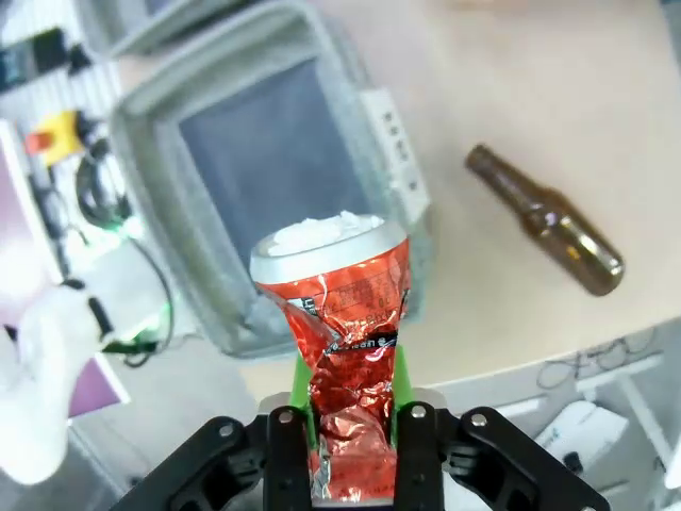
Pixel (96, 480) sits 208 cm from the camera.
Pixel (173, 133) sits 37 cm from the camera.
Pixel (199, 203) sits 39 cm from the camera.
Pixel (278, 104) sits 34 cm from the camera.
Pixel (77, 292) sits 45 cm from the camera.
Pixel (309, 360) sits 11 cm from the camera.
